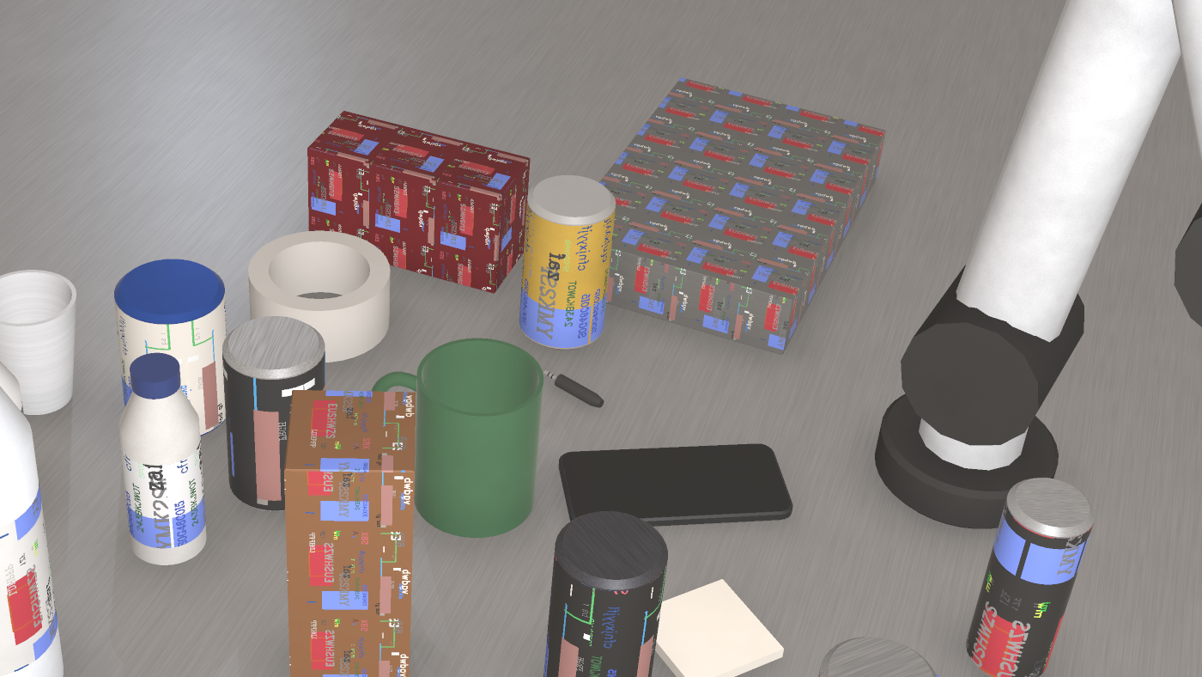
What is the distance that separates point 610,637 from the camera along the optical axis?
1.07 m

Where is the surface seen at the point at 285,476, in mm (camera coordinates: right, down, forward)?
(-169, 74, 989)

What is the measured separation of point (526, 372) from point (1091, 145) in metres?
0.39

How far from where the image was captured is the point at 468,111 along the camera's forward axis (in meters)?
1.70

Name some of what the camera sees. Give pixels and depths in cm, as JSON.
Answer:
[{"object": "tile", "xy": [713, 634], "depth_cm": 117.8}]

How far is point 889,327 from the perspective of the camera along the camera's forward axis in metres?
1.48

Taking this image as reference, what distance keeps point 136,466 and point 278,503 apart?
11.7 centimetres

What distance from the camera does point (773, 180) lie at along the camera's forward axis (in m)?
1.54

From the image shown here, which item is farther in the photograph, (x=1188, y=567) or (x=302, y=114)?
(x=302, y=114)

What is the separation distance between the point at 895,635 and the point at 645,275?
1.236 feet

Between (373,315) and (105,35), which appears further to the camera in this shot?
(105,35)

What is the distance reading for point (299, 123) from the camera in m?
1.66

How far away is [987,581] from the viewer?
1149 mm

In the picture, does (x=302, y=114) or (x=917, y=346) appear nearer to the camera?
(x=917, y=346)

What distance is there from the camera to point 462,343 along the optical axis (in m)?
1.24

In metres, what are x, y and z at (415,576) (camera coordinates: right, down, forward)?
(-0.121, 0.156, 1.209)

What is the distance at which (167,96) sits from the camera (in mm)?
1676

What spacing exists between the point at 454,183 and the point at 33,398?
13.92 inches
